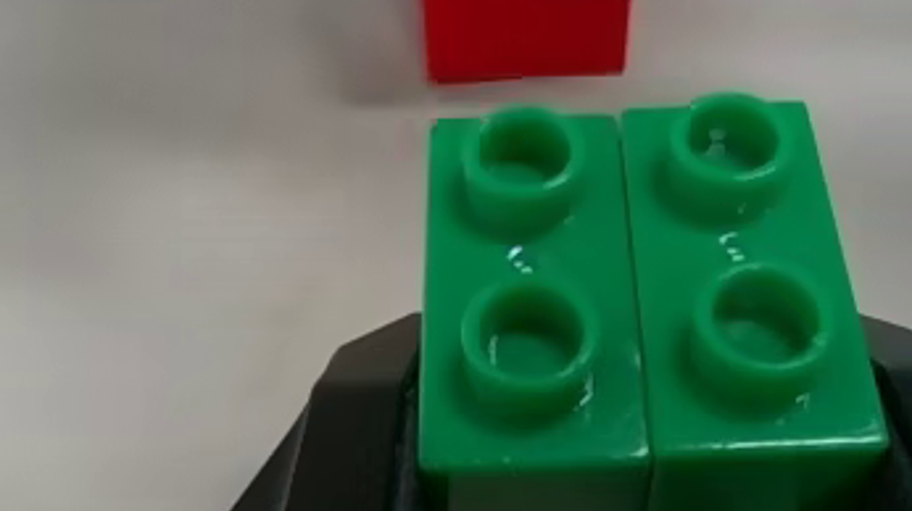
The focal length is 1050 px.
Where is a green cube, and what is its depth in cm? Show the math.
Pixel: (657, 335)
Edges: (422, 372), (867, 354)
Span in the image = √((867 − 422)² + (372 − 354)²) = 445 px
Physical span ≈ 3.3 cm
Distance = focal length × physical span ÷ span in the image = 1050 × 3.3 ÷ 445 = 7.8 cm
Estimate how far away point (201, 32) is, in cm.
16.6
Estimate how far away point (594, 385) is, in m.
0.074
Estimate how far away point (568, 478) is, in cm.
7.3
